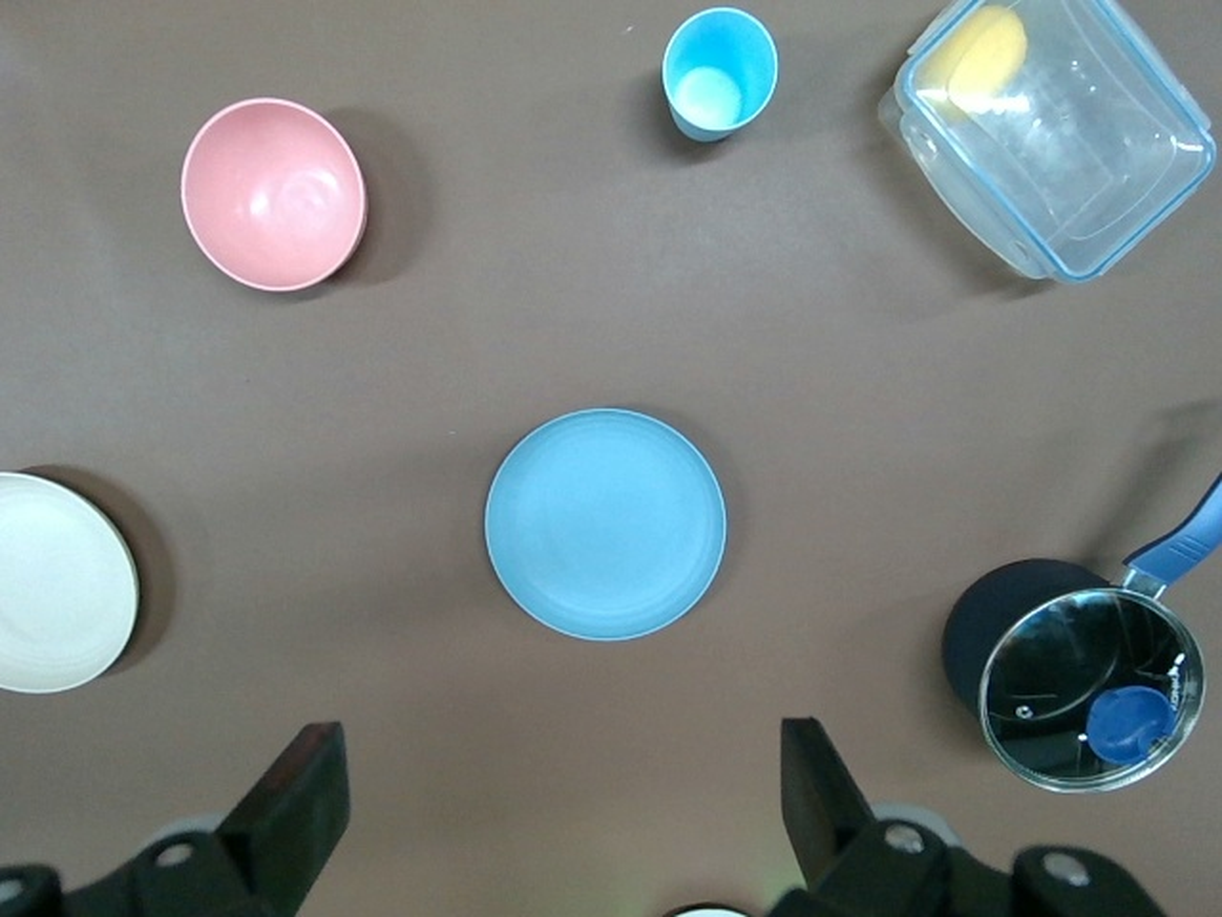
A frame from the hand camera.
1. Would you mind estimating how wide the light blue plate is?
roughly 8.0 inches
